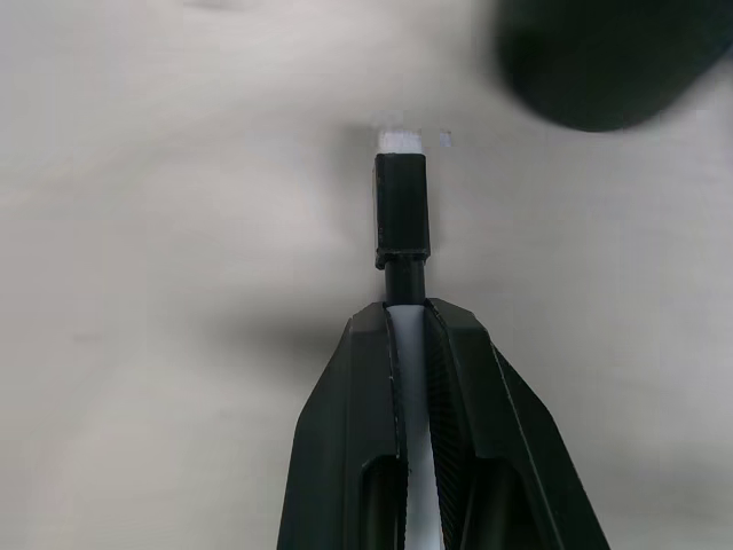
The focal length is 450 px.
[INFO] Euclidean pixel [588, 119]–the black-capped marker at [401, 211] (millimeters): 57
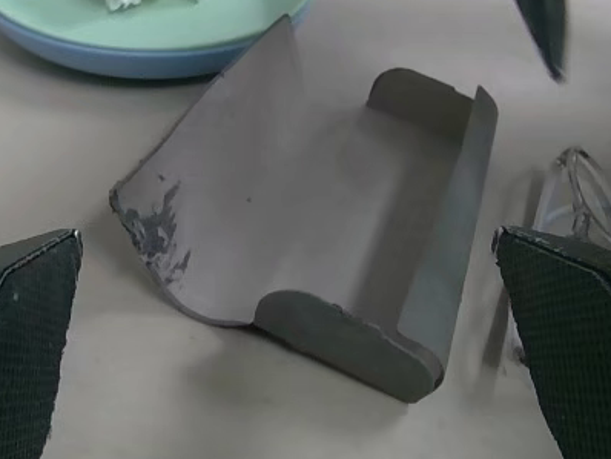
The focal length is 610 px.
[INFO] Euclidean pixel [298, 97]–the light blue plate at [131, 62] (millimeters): 79
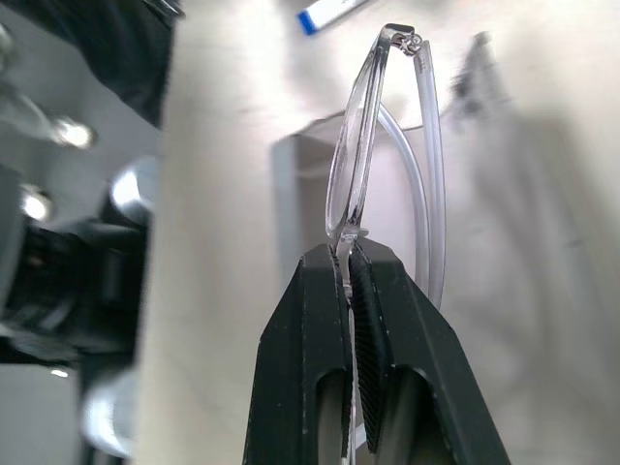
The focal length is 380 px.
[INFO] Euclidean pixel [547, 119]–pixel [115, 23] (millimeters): 942
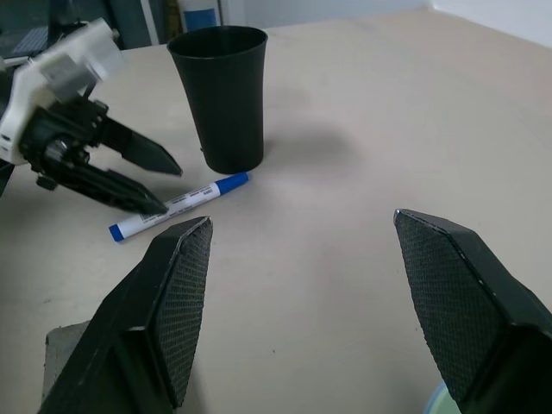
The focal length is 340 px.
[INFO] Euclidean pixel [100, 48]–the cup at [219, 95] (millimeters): 89
